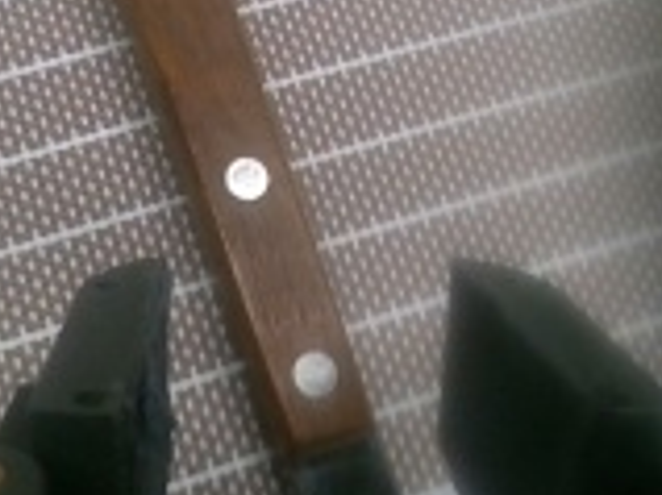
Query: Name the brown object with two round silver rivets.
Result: A wooden handle
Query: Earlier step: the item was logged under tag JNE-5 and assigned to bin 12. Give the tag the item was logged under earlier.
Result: The item was logged under tag JNE-5.
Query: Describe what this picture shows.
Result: A brown wooden handle with two round metal rivets lies on a woven mat with pale stripes, between two dark gripper fingers.
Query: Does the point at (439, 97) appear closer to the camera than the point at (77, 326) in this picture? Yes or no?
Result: No
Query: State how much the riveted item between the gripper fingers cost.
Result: I can't tell its price from the photo.
